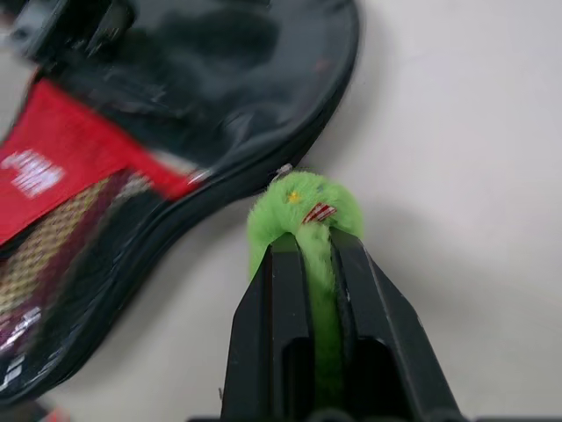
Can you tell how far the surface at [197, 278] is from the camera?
Approximately 15.7 cm.
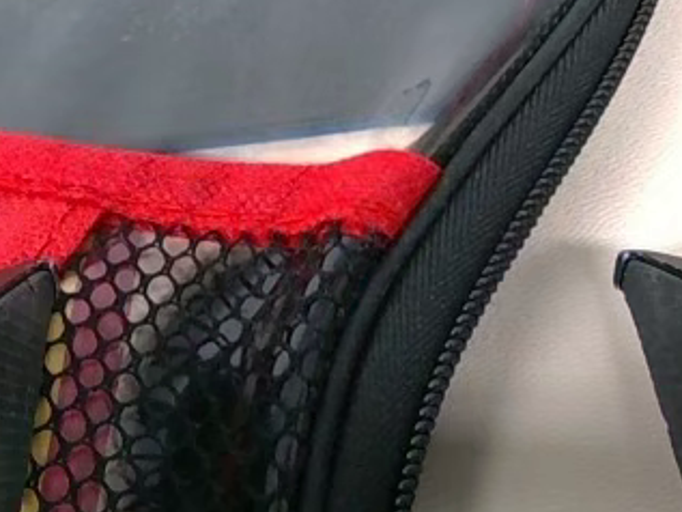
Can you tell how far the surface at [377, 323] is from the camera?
Approximately 9.0 cm.
